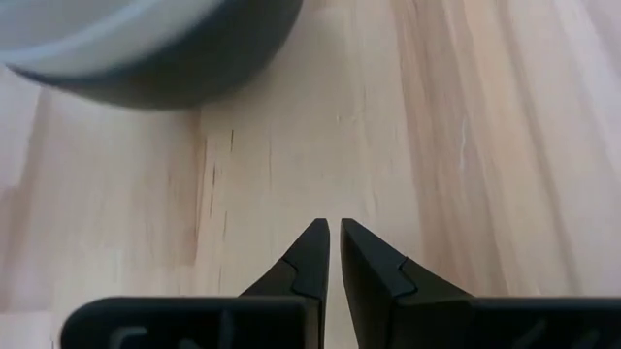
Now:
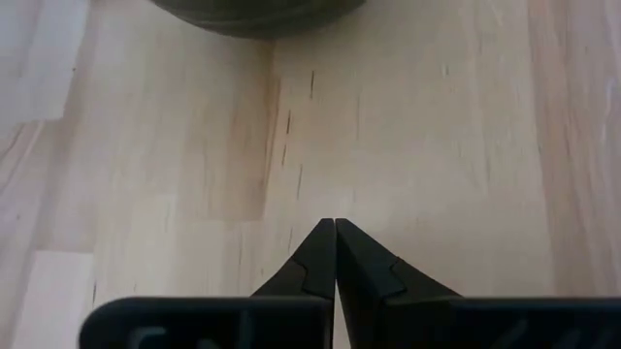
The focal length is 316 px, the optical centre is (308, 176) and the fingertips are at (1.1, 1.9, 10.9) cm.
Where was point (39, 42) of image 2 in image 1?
out of view
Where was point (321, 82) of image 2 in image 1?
[240, 138]
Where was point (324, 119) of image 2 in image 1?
[243, 170]
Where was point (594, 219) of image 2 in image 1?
[458, 236]
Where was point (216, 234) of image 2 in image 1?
[157, 279]
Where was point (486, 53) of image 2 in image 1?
[369, 99]
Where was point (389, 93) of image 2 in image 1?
[295, 142]
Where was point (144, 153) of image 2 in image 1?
[92, 216]
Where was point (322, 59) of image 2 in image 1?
[239, 117]
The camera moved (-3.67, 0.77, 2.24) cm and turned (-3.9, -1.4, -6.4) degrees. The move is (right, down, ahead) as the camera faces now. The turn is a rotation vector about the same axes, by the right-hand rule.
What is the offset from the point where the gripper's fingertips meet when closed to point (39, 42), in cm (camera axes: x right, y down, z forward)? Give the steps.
Same point in image 1: out of view, so can't triangulate
Depth by eye: about 21.9 cm
Right of the camera: about -18.9 cm
Down from the camera: about -9.5 cm
Offset = (right, down, depth) - fingertips = (-18.9, -9.5, 21.9) - (1.1, 1.9, 10.9) = (-20.0, -11.4, 11.0) cm
Between the fingers? no
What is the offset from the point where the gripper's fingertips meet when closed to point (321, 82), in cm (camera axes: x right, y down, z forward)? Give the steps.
Same point in image 1: (240, 138)
Lens distortion: small
With the camera's turn undone = (240, 138) rotated by (3.9, 1.4, 6.4) degrees = (253, 109)
Disparity in x = 253 - 321 = -68 px
Pixels from centre = 253 - 308 = -55 px
Depth = (focal length * move right - pixels from centre * move ahead) / disparity = (316 * (-3.67) - (-55) * 2.24) / (-68) = (-1159.72 - (-123.2)) / (-68) = -1036.52 / (-68) = 15.2 cm
Right of the camera = (x - centre x) * depth / focal length = (321 - 308) * 15.2 / 316 = 0.6 cm
Down from the camera = (y - centre y) * depth / focal length = (82 - 176) * 15.2 / 316 = -4.5 cm
Offset = (right, down, depth) - fingertips = (0.6, -4.5, 15.2) - (1.1, 1.9, 10.9) = (-0.5, -6.4, 4.3) cm
Between the fingers? no
